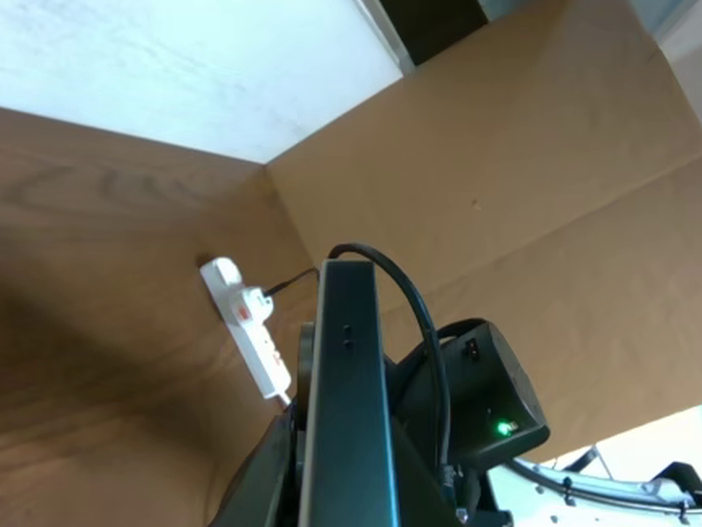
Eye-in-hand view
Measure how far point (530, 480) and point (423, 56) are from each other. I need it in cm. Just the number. 89.1
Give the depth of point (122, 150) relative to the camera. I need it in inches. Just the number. 28.1
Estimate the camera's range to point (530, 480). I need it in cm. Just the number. 33.2
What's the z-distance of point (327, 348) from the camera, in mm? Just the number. 90
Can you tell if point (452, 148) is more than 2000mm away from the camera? no
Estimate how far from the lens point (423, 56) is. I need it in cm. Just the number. 103.5
